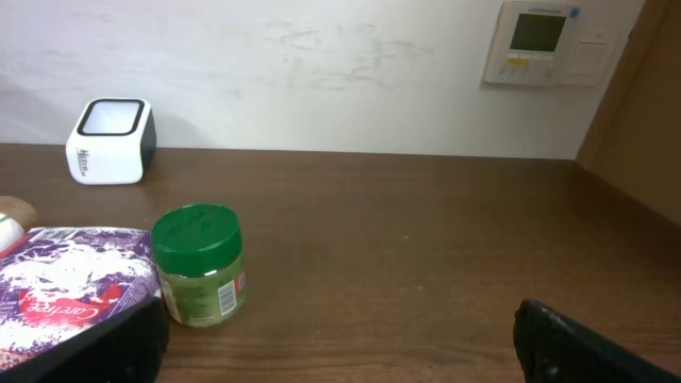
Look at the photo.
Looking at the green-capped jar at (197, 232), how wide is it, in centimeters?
6.2
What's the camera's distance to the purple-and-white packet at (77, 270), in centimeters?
25.0
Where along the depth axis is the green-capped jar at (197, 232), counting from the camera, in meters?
0.265
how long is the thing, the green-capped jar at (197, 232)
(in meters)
0.100
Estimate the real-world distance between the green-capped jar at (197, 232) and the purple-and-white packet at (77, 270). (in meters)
0.088
